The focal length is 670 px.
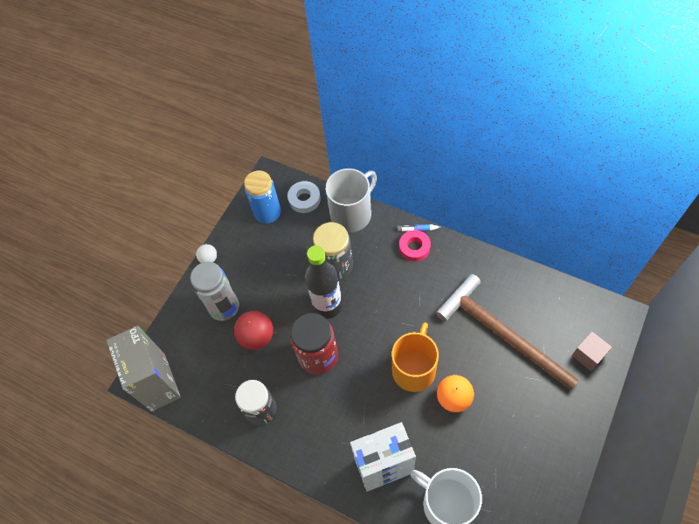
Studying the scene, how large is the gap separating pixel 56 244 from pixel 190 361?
1.499 meters

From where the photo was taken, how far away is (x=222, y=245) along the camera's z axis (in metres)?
1.456

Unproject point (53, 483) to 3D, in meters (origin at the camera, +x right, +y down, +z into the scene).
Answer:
(-0.954, 0.714, 2.172)

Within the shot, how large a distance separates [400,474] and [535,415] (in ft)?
0.918

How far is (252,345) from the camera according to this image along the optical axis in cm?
129.8

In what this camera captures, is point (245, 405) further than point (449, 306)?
No

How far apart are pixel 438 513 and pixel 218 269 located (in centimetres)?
59.1

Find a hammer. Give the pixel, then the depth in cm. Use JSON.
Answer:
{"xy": [501, 330], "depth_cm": 130.5}

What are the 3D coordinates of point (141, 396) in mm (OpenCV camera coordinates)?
(-377, 245, 1224)

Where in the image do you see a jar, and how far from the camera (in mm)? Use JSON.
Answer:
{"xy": [314, 343], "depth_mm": 1197}

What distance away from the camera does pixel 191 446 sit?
2.198 meters

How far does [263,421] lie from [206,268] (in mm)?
304

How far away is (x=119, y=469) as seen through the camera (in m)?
2.180

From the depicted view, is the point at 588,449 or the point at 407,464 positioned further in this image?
the point at 588,449

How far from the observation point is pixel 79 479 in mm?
2174

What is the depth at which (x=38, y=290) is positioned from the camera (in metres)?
2.493

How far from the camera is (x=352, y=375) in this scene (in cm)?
130.8

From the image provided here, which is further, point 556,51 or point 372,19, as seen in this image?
point 372,19

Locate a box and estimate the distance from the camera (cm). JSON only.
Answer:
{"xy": [142, 368], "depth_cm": 117.3}

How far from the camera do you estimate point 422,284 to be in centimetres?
138.6
